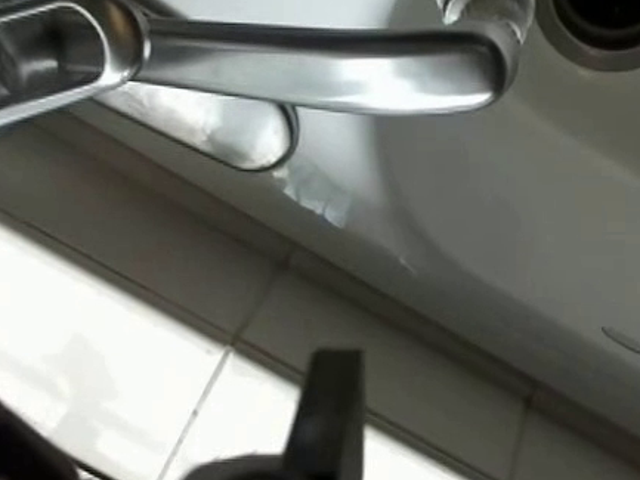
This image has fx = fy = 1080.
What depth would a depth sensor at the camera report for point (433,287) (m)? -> 0.594 m.
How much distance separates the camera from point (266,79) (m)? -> I'd estimate 0.513 m.
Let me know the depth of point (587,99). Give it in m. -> 0.777 m or so.
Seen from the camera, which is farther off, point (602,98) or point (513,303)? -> Point (602,98) is the more distant one.
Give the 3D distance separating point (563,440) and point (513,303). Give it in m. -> About 0.080 m apart.
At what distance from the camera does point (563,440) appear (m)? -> I'd say 0.579 m.
